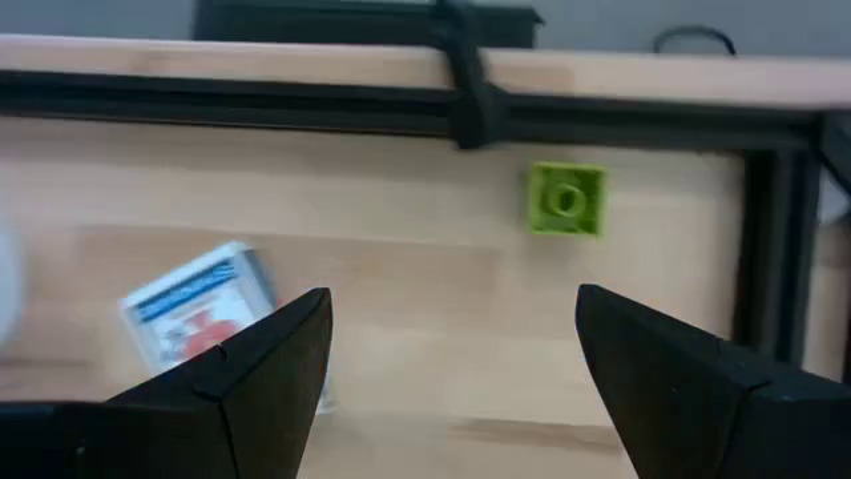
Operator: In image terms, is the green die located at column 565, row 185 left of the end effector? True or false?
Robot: false
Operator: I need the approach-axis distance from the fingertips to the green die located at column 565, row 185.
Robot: About 0.094 metres along the axis.
